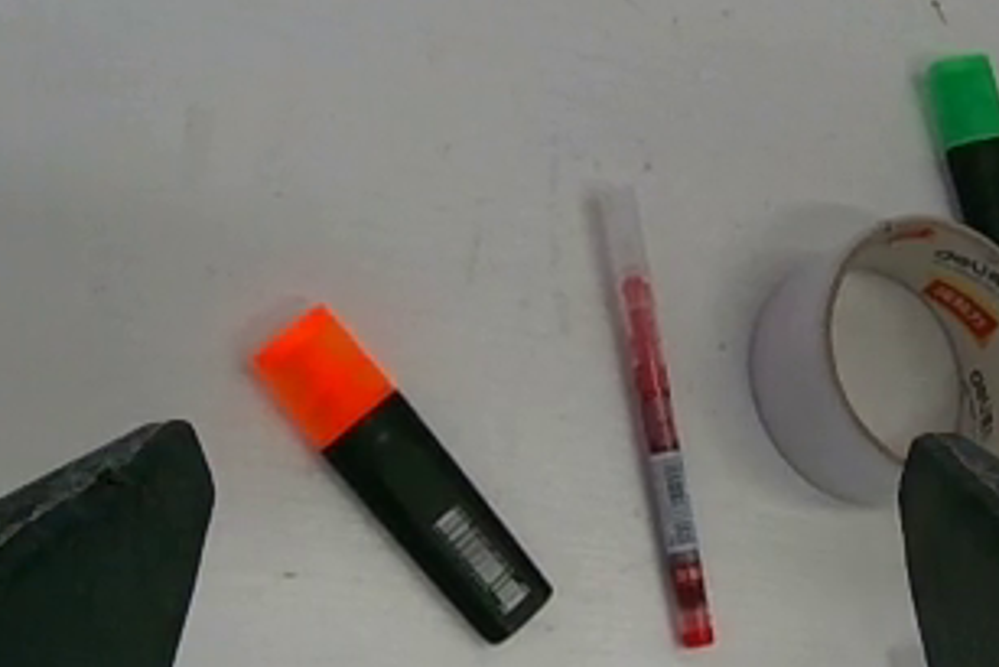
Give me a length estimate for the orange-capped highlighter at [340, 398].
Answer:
Somewhere around 0.105 metres.
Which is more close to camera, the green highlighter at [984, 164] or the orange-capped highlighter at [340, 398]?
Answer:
The orange-capped highlighter is nearer the lens.
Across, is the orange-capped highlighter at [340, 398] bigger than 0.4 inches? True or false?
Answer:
true
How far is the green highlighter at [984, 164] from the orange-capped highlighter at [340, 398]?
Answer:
Around 0.240 metres.
